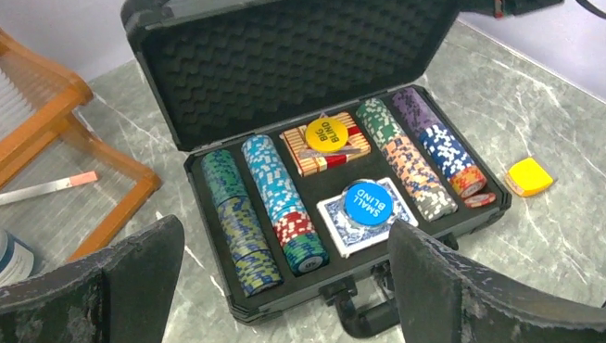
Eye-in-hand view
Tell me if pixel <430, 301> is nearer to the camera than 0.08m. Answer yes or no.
no

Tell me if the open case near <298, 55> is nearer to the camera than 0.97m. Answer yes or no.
yes

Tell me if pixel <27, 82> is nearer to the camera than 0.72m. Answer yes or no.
yes

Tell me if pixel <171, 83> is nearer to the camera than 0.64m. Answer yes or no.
yes

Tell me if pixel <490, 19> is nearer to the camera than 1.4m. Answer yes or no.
yes

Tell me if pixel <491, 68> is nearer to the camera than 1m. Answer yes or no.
yes

